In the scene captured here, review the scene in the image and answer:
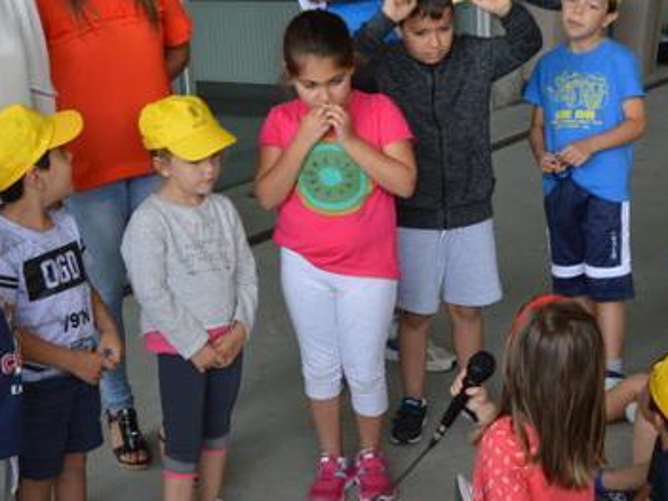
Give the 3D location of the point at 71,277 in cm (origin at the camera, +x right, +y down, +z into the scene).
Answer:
(-62, 6, 300)

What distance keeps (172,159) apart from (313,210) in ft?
1.60

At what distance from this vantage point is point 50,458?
306 centimetres

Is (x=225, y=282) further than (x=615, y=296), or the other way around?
(x=615, y=296)

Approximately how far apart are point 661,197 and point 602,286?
2.59m

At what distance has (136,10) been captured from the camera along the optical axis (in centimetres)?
361

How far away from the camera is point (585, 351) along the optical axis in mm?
2582

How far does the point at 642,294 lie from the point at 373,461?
2.01m

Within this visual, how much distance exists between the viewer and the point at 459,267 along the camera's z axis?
153 inches

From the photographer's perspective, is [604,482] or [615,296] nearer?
[604,482]

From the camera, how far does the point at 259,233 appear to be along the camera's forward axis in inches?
245

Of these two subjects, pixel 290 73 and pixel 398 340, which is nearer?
pixel 290 73

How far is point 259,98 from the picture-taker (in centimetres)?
740

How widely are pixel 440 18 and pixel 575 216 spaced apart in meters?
0.90

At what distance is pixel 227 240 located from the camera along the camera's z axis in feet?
10.6

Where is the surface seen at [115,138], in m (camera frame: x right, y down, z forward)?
(-0.62, -0.32, 3.65)

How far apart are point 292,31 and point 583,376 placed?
126 cm

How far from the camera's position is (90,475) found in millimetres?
3870

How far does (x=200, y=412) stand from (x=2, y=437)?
0.71 m

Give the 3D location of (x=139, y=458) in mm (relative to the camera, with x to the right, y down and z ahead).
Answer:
(-595, 636, 3885)

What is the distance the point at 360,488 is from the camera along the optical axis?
143 inches
